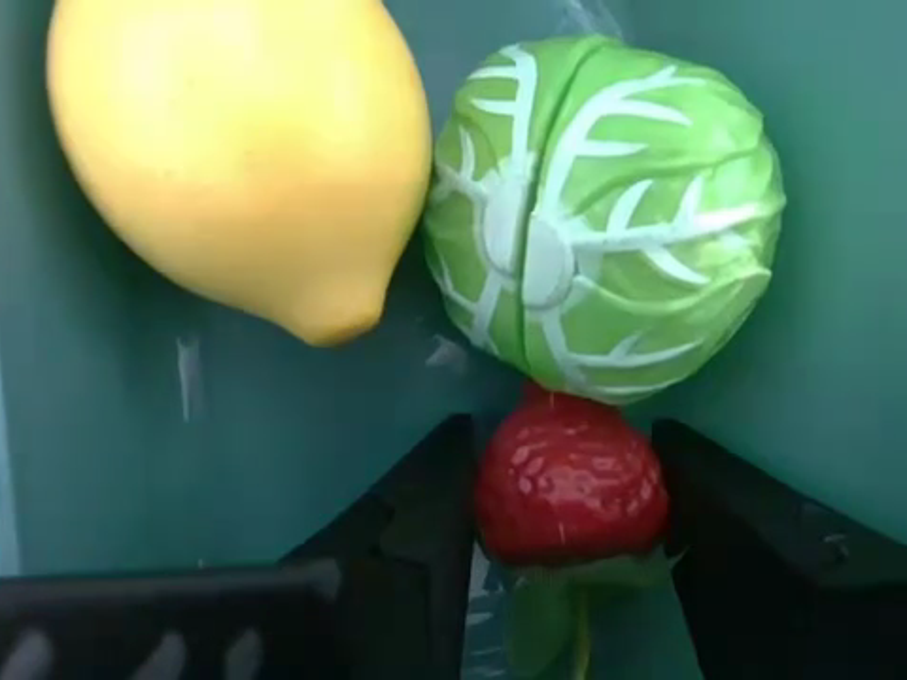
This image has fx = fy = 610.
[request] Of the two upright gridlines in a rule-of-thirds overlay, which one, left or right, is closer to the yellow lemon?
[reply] left
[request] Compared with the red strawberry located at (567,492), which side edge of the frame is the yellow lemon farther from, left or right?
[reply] right
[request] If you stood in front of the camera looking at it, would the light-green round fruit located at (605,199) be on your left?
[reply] yes
